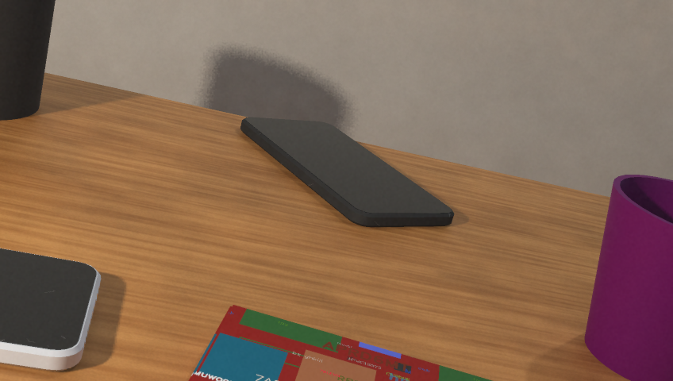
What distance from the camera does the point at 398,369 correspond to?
1.144 feet

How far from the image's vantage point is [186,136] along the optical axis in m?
0.578

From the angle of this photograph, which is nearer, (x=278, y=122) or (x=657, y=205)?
(x=657, y=205)

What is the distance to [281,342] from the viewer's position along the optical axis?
34.6cm

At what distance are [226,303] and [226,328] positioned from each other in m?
0.050

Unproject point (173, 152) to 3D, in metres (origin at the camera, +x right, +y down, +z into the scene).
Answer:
(-0.093, -0.022, 0.547)

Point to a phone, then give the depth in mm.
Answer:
(347, 174), 562 mm

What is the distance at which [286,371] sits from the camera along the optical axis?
32.8 centimetres

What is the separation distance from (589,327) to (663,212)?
0.069 m

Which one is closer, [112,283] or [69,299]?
[69,299]

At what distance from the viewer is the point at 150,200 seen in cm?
47.5

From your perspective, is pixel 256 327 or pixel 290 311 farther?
pixel 290 311

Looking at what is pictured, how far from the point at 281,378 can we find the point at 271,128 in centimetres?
30.5

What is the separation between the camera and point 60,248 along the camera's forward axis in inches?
15.91

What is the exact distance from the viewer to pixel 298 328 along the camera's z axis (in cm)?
35.9

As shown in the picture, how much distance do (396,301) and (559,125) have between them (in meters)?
0.592

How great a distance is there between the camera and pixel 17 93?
527 mm

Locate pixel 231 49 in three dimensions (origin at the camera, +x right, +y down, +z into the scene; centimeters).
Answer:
(-10.2, -13.7, 93.0)
